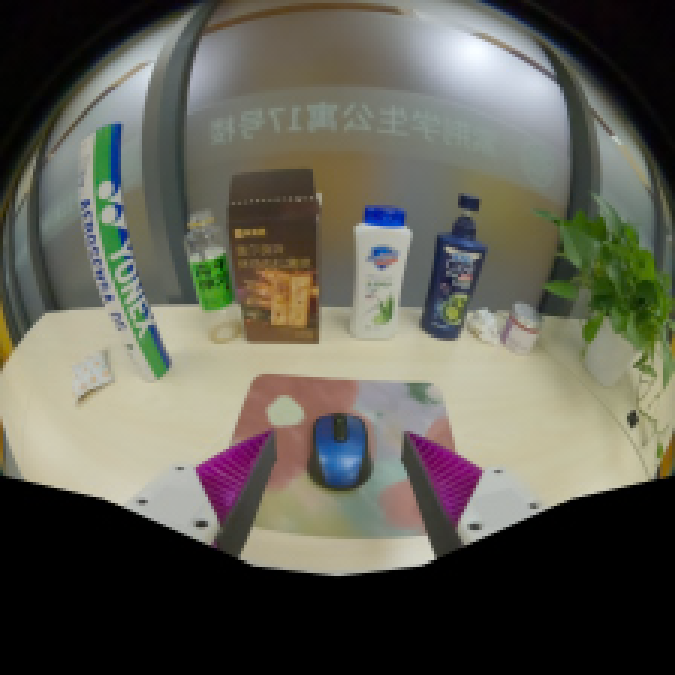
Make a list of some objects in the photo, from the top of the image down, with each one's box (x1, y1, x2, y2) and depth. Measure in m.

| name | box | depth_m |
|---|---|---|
| brown cardboard box | [229, 169, 319, 344] | 0.290 |
| dark blue pump bottle | [422, 193, 488, 341] | 0.339 |
| white bottle with blue cap | [350, 205, 413, 338] | 0.323 |
| small white jar | [500, 304, 542, 356] | 0.372 |
| crumpled white tissue | [467, 310, 500, 344] | 0.421 |
| colorful mouse pad | [232, 374, 455, 539] | 0.213 |
| blue computer mouse | [307, 413, 374, 491] | 0.225 |

